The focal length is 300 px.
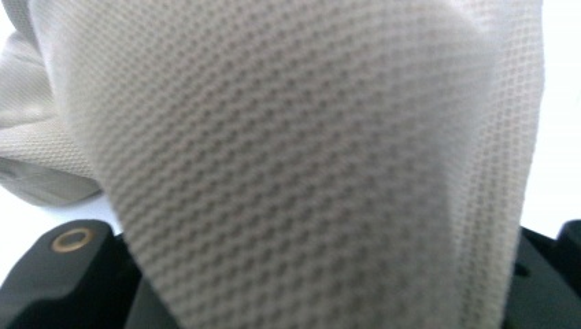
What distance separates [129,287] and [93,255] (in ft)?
0.04

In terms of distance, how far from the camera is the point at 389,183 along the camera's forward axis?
1.83 inches

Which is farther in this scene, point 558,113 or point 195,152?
point 558,113

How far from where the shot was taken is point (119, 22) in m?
0.06

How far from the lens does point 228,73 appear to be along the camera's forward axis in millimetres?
51

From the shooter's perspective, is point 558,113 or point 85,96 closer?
point 85,96

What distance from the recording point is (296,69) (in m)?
0.05

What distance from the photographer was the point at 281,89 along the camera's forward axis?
0.05 m

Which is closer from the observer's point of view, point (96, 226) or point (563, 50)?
point (96, 226)

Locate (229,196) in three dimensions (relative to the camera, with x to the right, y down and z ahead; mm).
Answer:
(-10, 5, 49)

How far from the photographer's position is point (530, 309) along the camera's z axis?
0.05 m

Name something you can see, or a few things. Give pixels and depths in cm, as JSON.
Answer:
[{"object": "textured cloth", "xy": [308, 170], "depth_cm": 4.8}]

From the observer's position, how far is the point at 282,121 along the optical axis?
0.05 m

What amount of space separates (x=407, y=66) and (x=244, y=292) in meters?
0.04

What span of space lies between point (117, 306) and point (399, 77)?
0.07 metres

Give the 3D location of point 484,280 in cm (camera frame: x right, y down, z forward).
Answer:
(3.4, 2.0, 5.2)

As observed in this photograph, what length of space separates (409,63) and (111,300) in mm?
74

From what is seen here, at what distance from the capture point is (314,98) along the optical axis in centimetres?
4.8
